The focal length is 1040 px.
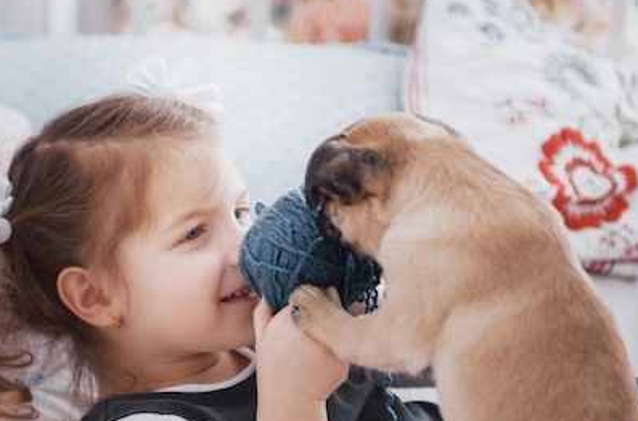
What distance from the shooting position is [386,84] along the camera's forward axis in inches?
62.5

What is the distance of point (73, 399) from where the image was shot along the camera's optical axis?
3.75 feet

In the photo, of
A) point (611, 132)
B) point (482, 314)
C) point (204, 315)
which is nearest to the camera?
point (482, 314)

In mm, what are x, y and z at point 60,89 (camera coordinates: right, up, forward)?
(-371, 174, 1473)

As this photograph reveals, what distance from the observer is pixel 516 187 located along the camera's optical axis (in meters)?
0.76

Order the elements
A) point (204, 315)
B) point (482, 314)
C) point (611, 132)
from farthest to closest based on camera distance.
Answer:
point (611, 132) → point (204, 315) → point (482, 314)

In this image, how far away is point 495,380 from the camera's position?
28.1 inches

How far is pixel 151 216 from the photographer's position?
1.01 m

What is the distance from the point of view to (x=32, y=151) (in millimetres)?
1097

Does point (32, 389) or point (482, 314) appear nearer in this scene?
point (482, 314)

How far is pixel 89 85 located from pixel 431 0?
1.82ft

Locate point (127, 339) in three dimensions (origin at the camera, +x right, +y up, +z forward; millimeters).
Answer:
(-200, -136, 1079)

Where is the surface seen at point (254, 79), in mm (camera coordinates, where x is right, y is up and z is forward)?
(-96, 195, 1540)

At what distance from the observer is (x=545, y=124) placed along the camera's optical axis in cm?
146

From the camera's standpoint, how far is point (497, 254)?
73cm

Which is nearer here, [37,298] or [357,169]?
[357,169]

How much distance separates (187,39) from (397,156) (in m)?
0.93

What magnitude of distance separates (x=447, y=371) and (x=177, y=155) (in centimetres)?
42

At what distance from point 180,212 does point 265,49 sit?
2.22 ft

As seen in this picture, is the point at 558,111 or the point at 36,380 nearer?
the point at 36,380

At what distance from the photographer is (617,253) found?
140 centimetres

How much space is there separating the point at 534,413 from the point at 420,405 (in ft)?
1.49

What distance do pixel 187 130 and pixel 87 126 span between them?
0.11 m
